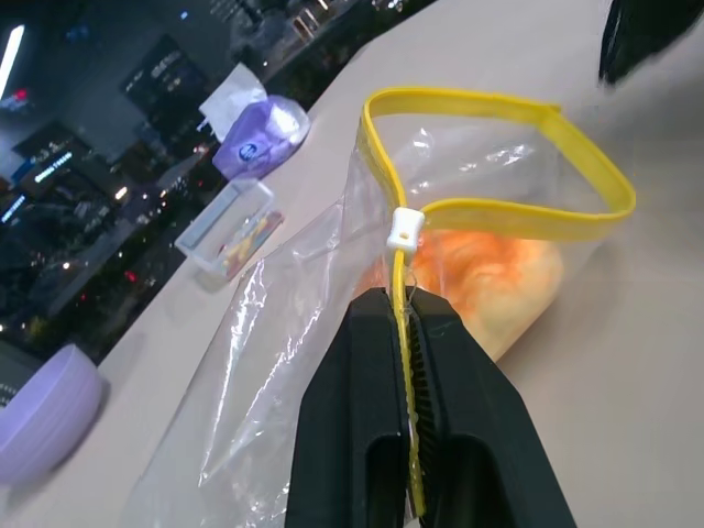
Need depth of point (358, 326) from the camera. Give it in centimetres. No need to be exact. 8 centimetres
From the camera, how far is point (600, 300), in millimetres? 156 millimetres
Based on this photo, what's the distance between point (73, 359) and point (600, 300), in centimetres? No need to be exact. 43 centimetres
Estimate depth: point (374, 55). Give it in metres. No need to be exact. 0.72 metres
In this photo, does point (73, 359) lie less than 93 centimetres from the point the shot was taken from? yep
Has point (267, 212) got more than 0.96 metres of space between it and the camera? nope
